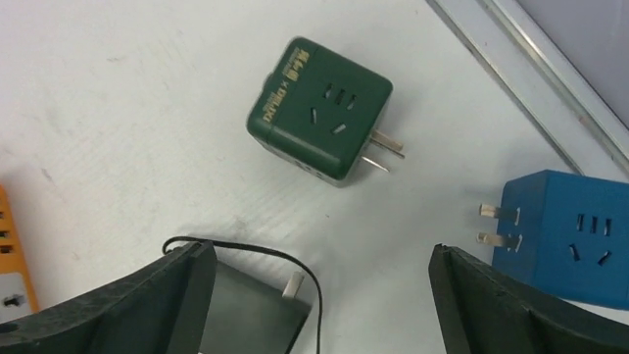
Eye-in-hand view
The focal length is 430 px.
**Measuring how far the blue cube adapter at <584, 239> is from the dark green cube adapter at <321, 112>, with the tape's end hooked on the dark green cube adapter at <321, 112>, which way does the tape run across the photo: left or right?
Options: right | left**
right

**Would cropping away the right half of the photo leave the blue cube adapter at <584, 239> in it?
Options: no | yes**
no

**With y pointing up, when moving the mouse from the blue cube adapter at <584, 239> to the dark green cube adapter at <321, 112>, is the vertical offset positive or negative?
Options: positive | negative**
positive

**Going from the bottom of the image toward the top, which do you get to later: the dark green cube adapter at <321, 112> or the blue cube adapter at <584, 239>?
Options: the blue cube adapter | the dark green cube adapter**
the dark green cube adapter

